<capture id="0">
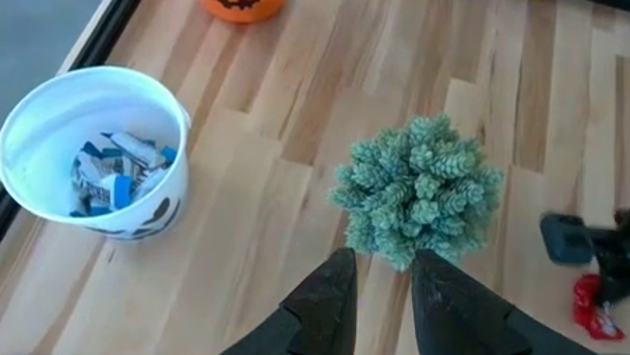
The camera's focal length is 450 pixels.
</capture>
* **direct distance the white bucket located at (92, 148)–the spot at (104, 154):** 0.011m
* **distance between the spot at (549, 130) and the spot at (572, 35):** 0.169m
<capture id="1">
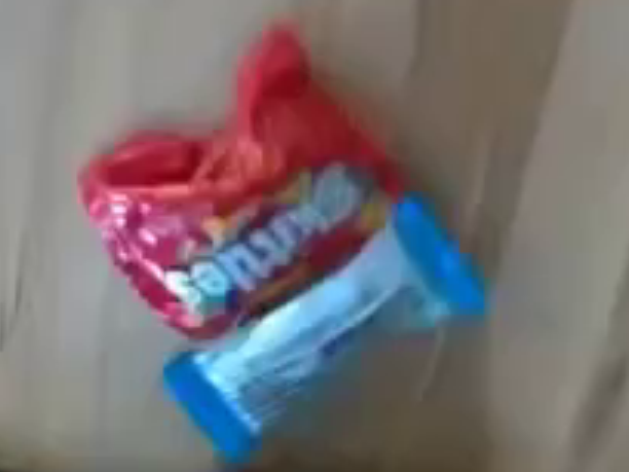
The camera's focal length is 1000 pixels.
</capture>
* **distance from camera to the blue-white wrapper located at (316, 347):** 0.261m
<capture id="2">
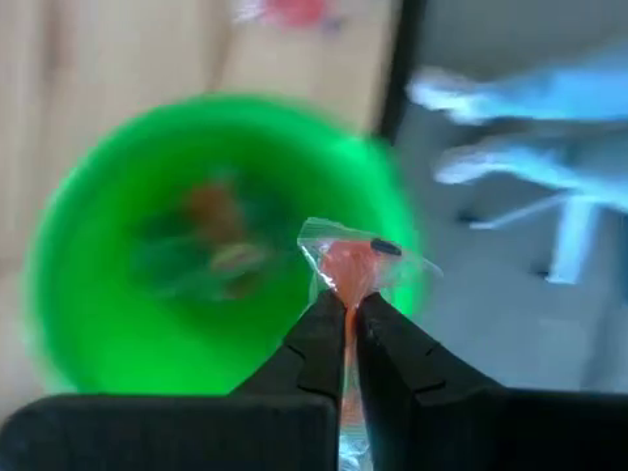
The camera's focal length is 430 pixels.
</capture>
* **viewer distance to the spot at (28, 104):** 0.257m
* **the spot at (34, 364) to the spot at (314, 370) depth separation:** 0.220m
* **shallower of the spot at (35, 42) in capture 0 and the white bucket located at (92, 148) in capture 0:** the white bucket located at (92, 148) in capture 0
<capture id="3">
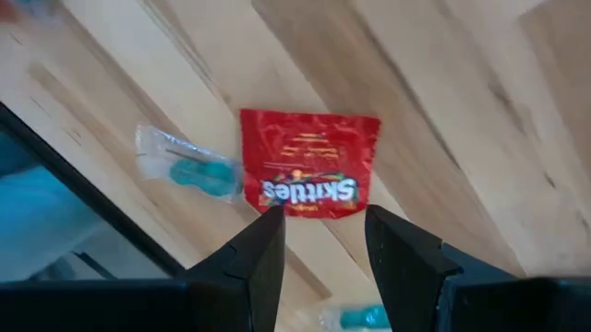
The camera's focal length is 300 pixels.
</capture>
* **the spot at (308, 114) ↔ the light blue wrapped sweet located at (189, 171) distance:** 0.094m
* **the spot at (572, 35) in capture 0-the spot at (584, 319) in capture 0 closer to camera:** the spot at (584, 319) in capture 0
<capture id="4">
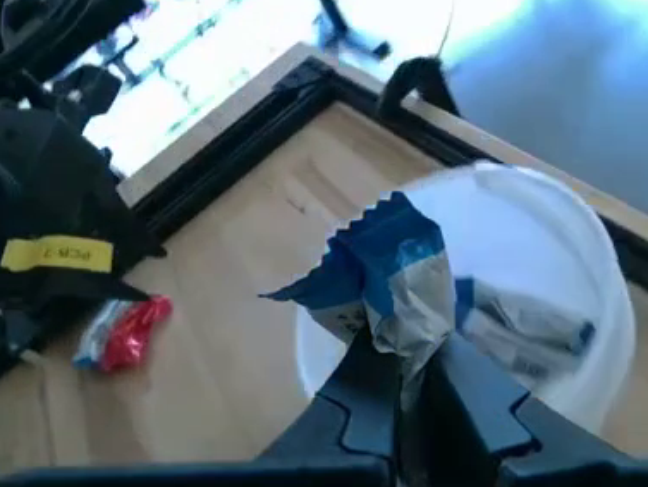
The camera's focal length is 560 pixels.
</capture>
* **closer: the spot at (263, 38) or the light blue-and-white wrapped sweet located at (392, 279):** the light blue-and-white wrapped sweet located at (392, 279)
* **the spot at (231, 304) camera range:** 0.492m
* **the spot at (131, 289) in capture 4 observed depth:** 0.351m
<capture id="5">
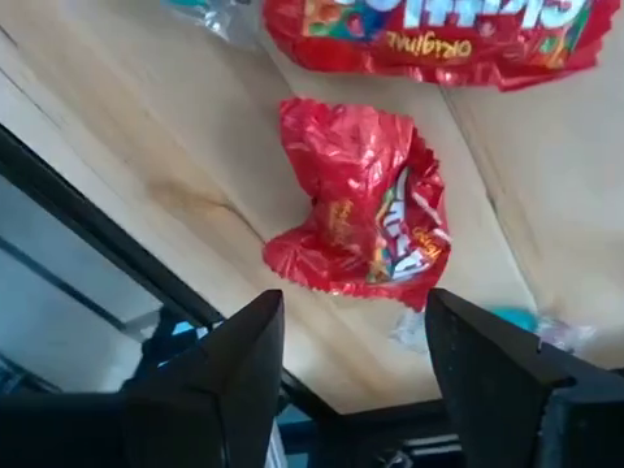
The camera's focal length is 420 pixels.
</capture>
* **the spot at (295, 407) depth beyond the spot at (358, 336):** 0.061m
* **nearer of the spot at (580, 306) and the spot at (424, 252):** the spot at (424, 252)
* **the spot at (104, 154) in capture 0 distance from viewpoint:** 0.472m
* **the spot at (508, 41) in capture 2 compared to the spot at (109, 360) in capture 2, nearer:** the spot at (109, 360) in capture 2
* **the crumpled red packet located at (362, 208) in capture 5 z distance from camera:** 0.116m
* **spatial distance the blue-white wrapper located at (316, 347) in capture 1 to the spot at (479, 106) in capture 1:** 0.075m
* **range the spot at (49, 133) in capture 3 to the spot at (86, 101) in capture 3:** 0.046m
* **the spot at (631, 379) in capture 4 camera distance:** 0.287m
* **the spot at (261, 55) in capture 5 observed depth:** 0.115m
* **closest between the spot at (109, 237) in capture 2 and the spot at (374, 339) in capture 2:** the spot at (374, 339) in capture 2
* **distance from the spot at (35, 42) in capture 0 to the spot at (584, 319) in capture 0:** 1.799m
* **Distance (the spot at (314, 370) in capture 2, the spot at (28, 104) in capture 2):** 0.280m
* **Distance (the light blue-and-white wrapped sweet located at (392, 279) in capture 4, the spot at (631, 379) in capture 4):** 0.261m
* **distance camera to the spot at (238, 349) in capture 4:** 0.451m
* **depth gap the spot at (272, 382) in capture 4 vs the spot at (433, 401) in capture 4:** 0.331m
